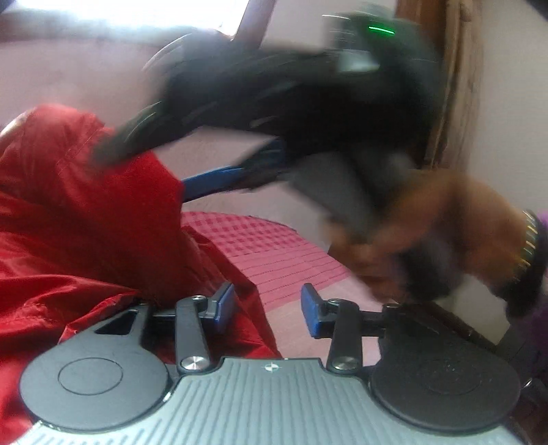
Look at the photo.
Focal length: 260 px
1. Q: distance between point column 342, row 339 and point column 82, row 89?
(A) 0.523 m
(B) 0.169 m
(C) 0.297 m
A
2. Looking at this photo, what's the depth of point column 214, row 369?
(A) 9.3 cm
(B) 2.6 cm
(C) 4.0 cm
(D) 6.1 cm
D
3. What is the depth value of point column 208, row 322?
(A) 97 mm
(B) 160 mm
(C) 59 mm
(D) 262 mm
A
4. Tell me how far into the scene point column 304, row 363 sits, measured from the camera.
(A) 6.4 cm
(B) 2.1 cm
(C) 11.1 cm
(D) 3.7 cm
A
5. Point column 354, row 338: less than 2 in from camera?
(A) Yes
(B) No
B
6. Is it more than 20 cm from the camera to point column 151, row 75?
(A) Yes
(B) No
A
